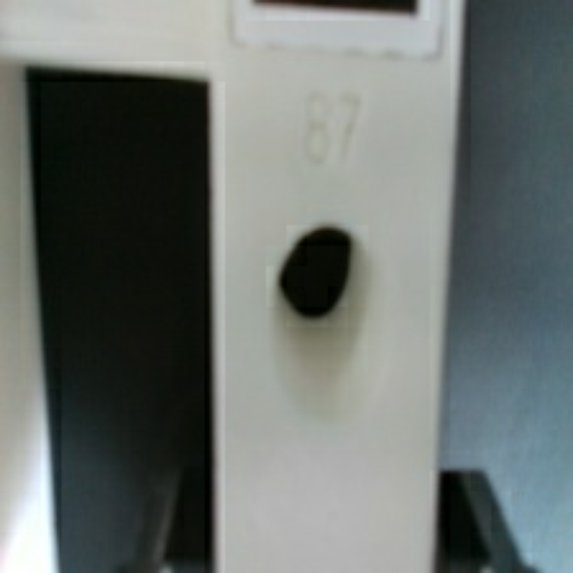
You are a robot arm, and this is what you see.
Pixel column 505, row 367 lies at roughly 3.4 inches from the camera.
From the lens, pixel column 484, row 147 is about 3.2 inches away.
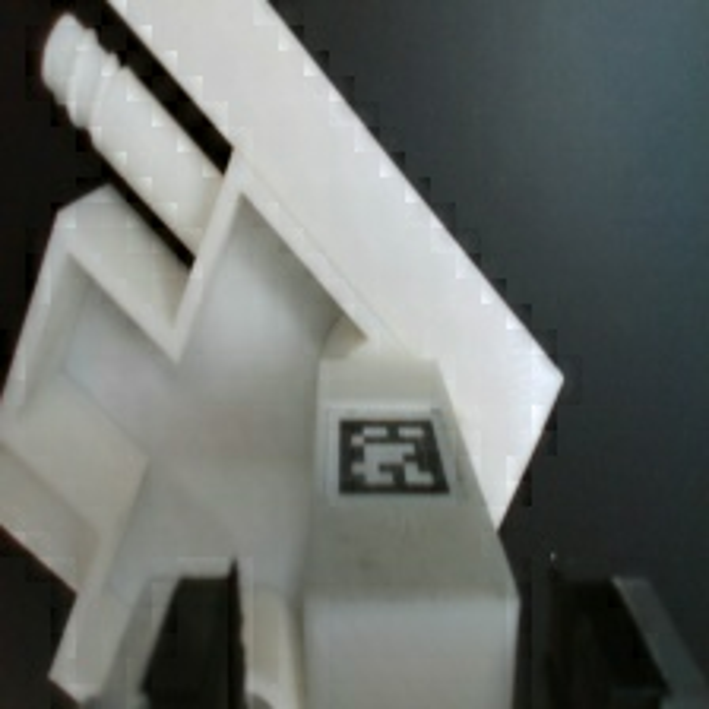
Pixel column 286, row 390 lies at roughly 6.3 inches from the camera.
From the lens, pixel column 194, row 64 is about 4.6 inches away.
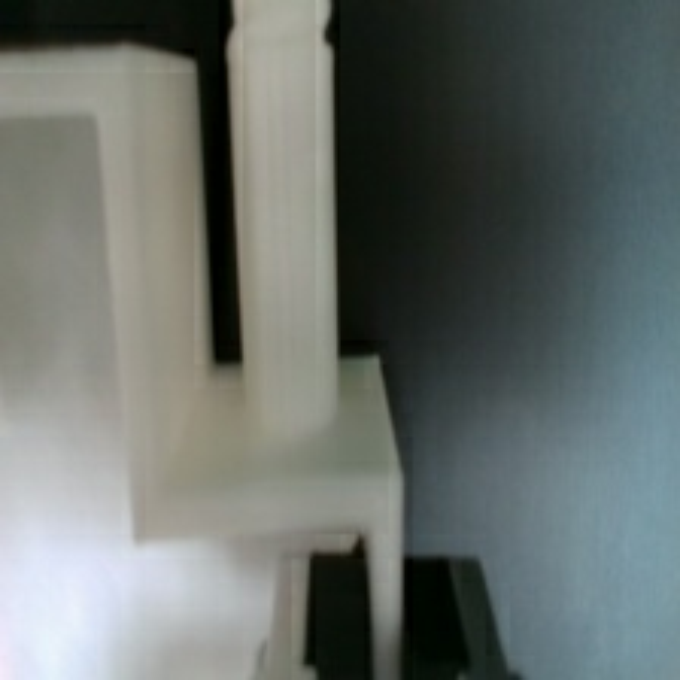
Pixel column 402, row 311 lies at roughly 3.5 inches from the camera.
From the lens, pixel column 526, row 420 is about 3.7 inches away.
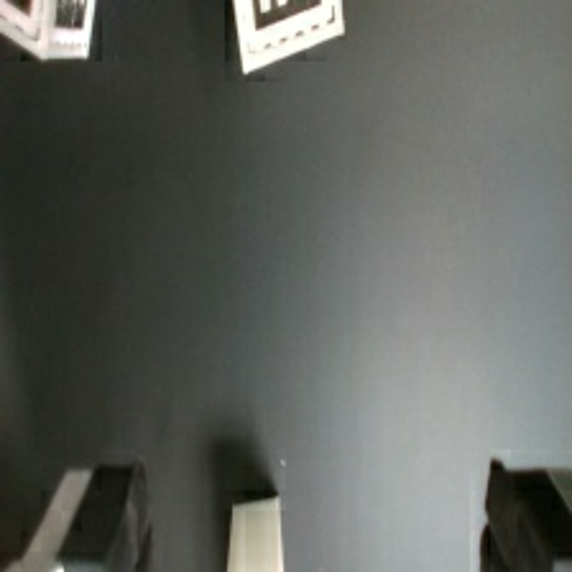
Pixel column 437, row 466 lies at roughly 7.0 inches from the camera.
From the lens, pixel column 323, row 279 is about 6.4 inches away.
